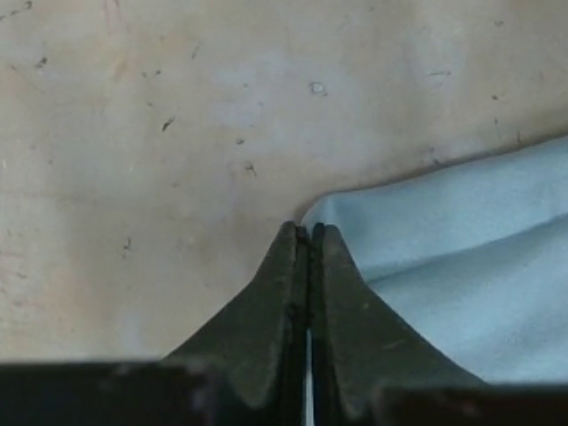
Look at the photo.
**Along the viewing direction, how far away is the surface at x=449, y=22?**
14.8 cm.

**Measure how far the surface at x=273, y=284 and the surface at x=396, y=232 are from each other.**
It comes to 5.0 cm.

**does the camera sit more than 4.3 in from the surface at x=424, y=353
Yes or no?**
No

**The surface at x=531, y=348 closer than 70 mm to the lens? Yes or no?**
No

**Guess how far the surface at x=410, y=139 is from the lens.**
Somewhere near 15.2 cm.

